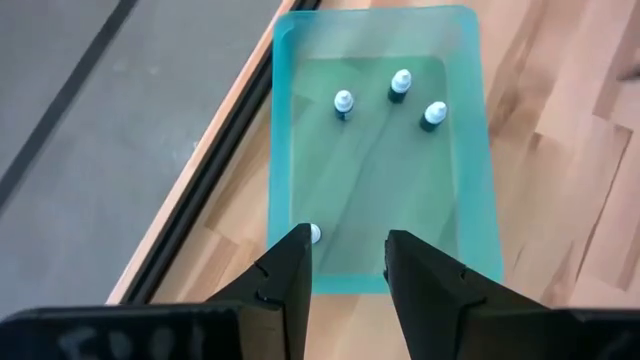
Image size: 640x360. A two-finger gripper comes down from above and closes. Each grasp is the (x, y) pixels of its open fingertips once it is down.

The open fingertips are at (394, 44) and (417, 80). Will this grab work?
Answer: No

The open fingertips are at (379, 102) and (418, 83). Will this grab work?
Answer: Yes

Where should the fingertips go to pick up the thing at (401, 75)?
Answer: [[380, 86], [415, 97]]

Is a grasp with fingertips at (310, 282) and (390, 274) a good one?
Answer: Yes

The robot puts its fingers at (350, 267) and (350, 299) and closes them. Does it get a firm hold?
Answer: Yes

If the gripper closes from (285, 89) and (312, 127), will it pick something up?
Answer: No

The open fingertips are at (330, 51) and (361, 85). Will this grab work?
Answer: No

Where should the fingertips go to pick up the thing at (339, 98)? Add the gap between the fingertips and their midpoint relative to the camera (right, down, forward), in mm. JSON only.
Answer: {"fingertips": [[325, 111], [361, 110]], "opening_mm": 38, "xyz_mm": [21, -76, 339]}

